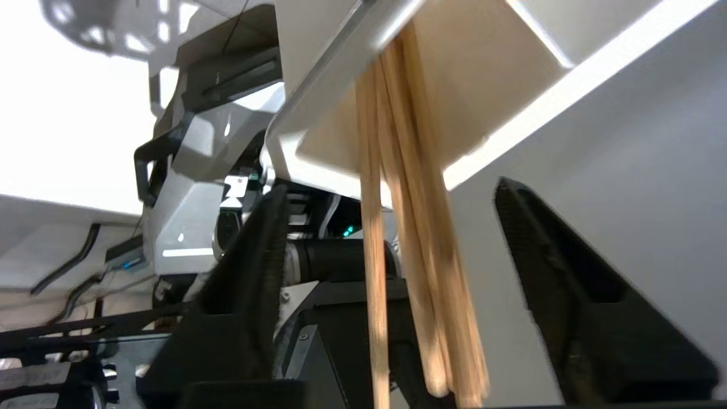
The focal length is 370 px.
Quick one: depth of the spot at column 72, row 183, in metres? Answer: 0.857 metres
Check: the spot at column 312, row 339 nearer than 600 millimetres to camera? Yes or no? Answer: Yes
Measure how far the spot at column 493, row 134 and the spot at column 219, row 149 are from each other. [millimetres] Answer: 504 millimetres
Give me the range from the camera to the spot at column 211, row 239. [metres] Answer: 0.740 metres
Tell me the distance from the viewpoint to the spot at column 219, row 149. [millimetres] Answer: 555 millimetres
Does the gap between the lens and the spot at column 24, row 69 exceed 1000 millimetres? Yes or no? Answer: No
